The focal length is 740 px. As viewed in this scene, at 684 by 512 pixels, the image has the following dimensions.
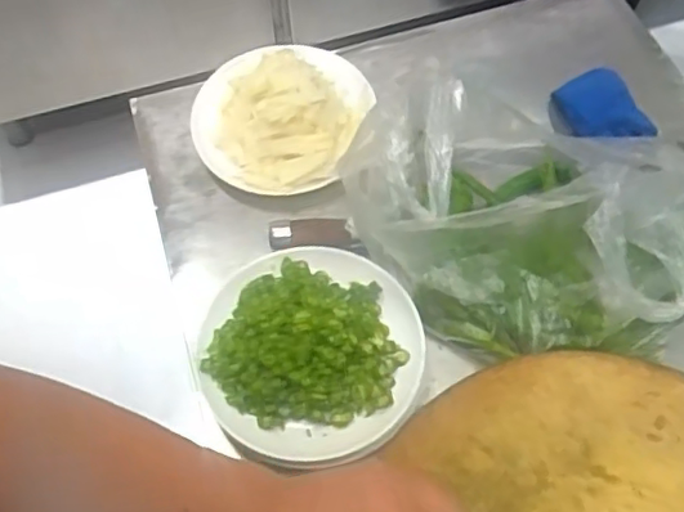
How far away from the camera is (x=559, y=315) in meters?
0.614

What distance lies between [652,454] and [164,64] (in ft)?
4.449

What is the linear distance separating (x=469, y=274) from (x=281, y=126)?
24.7 cm

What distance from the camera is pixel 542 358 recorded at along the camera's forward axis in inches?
22.77

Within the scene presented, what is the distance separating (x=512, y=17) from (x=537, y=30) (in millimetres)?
45

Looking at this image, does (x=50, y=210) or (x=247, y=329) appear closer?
(x=247, y=329)

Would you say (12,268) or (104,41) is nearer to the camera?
(104,41)

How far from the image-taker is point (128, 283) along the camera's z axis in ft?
6.127

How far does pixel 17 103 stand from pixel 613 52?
52.32 inches

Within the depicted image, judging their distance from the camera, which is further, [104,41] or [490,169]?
[104,41]

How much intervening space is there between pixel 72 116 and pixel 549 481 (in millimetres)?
1632

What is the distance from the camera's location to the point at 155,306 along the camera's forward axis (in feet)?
6.201

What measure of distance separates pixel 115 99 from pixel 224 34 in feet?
1.134

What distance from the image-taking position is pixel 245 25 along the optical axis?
1617 millimetres

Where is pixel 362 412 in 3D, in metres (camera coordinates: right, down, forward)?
(0.017, 0.130, 0.615)

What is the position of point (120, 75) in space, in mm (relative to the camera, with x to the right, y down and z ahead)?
(-485, -396, 1598)

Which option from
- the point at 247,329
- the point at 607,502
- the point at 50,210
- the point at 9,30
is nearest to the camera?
the point at 607,502

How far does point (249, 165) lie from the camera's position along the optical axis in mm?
761

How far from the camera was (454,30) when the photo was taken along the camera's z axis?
2.942 ft

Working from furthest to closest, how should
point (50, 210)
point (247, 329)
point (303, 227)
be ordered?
point (50, 210) > point (303, 227) > point (247, 329)

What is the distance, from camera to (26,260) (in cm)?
182.2

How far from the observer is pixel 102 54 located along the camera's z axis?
1.555 m

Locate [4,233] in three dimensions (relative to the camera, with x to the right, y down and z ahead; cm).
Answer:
(-83.0, -5.5, 178.6)
